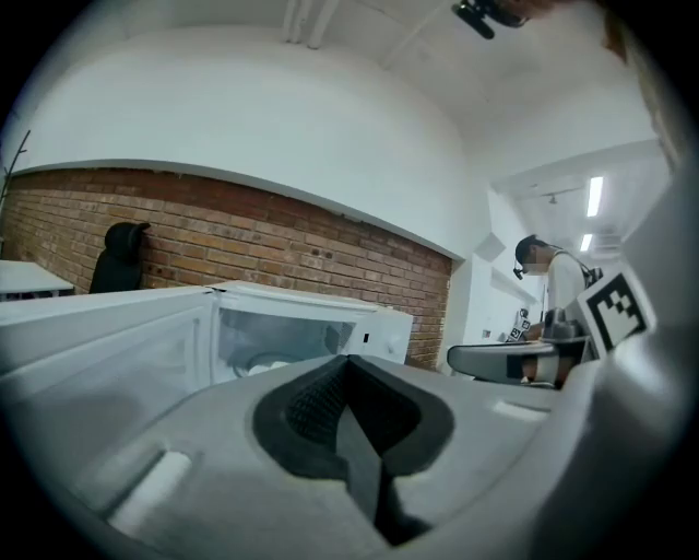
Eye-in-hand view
Operator: So how far away from us is the spot at (366, 224) in this picture?
Robot: About 0.939 m.
Operator: The spot at (427, 263) is how far from the camera?
Robot: About 1.169 m.
Operator: Report the depth value at the spot at (458, 271).
Robot: About 1.245 m.
Operator: How long would a straight line from the spot at (427, 263) to the spot at (472, 293) be?
Robot: About 0.461 m.
